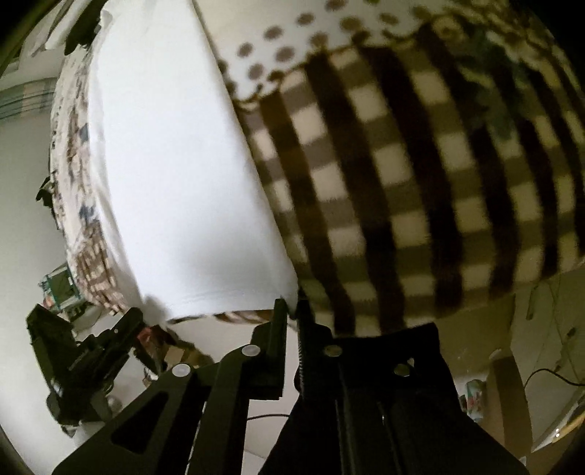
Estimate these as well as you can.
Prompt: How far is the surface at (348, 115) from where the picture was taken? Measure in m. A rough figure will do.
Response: 0.09 m

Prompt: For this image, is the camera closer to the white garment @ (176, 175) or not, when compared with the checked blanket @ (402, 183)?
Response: no

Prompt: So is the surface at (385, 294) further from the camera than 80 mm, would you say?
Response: yes

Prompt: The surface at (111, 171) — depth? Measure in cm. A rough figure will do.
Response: 17 cm

